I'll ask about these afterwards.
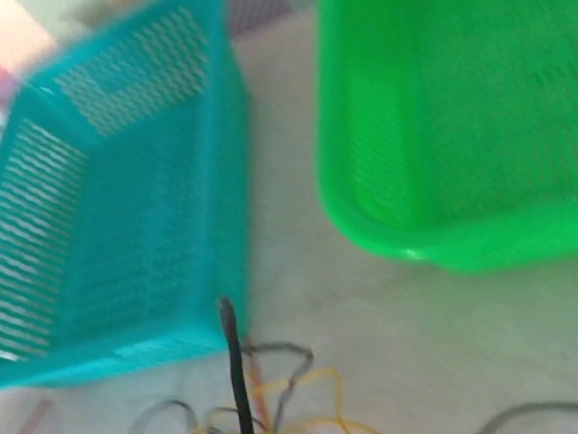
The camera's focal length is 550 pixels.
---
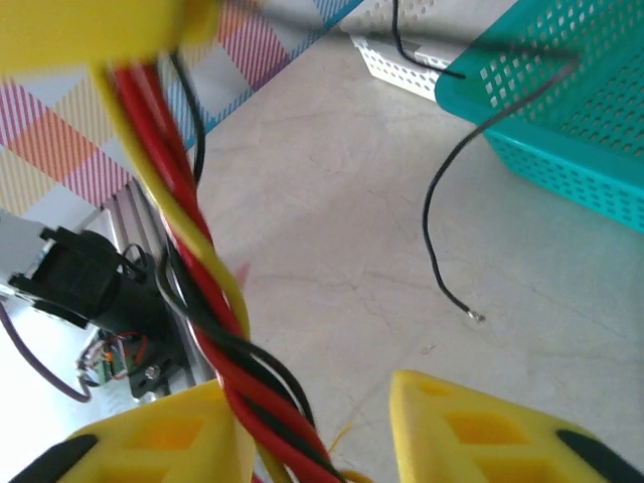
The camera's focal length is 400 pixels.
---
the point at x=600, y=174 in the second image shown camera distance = 21.0 cm.
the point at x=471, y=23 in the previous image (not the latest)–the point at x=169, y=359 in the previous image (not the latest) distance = 34.6 cm.
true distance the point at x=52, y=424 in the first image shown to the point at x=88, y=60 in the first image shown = 34.8 cm.
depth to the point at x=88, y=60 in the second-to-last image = 54.2 cm.
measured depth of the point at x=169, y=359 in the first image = 38.4 cm.
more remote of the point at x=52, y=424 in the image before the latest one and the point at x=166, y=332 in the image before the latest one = The point at x=52, y=424 in the image before the latest one.
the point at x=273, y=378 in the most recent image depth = 6.9 cm.
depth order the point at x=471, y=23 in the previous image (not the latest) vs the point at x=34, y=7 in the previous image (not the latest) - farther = The point at x=34, y=7 in the previous image (not the latest).
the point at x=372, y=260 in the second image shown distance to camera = 37.5 cm.
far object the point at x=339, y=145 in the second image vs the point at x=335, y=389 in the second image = The point at x=339, y=145 in the second image.
